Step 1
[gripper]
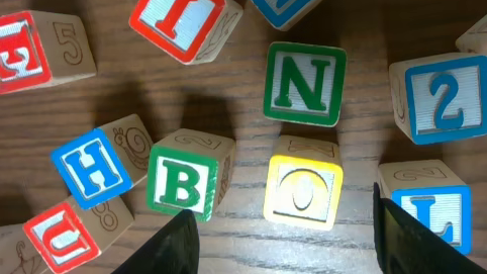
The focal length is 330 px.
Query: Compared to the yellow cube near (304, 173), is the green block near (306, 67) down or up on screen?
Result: Up.
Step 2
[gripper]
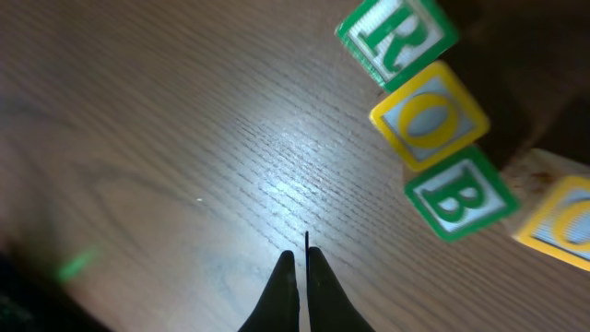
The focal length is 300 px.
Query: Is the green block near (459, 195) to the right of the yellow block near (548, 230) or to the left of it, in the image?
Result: Left.
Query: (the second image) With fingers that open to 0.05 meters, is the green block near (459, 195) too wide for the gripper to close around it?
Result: No.
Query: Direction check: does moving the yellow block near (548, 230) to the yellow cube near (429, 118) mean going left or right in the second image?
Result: Left.
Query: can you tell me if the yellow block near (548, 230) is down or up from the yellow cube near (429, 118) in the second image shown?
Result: Down.
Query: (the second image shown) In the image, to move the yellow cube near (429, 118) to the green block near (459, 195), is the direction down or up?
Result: Down.
